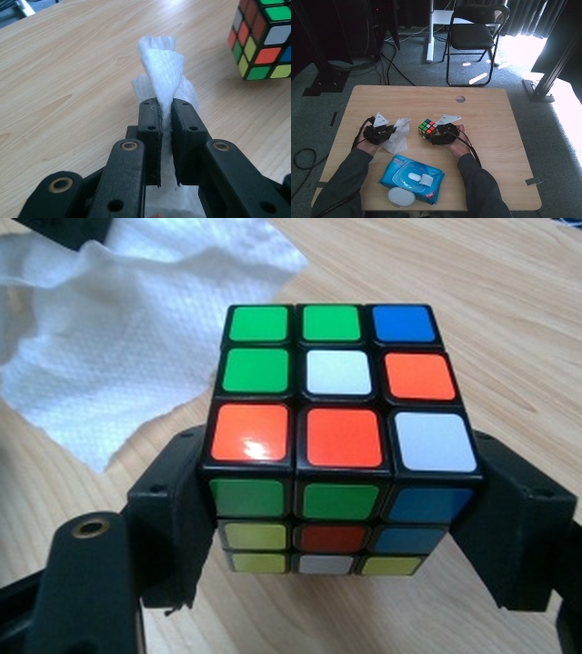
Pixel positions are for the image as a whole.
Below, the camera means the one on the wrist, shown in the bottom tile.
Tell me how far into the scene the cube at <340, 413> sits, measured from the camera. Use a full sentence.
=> The cube at <340, 413> appears at a camera distance of 2.9 in.
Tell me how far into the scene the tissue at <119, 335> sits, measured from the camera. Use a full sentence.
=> The tissue at <119, 335> appears at a camera distance of 7.5 in.
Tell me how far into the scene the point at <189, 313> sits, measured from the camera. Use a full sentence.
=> The point at <189, 313> appears at a camera distance of 7.0 in.
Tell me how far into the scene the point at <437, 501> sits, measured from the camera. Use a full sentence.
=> The point at <437, 501> appears at a camera distance of 2.9 in.
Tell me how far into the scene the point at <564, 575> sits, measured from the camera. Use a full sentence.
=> The point at <564, 575> appears at a camera distance of 2.5 in.
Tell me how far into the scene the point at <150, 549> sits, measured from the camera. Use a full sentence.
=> The point at <150, 549> appears at a camera distance of 2.5 in.
